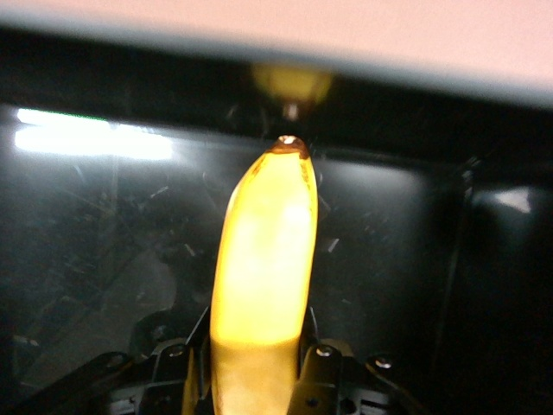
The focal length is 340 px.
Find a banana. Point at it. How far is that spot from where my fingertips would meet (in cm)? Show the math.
Where the fingertips would meet: at (258, 337), depth ≈ 16.4 cm
Banana: at (270, 228), depth ≈ 12.4 cm
Ahead = object depth - fingertip depth = 12.4 - 16.4 = -4.0 cm
Right of the fingertips ≈ 0.7 cm
Down from the fingertips ≈ -5.6 cm
Distance = √(ahead² + right² + down²) = √((-4.0)² + 0.7² + (-5.6)²) = 6.9 cm
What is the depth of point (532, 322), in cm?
13.8
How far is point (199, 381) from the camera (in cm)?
12.4
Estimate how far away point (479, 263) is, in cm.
16.3
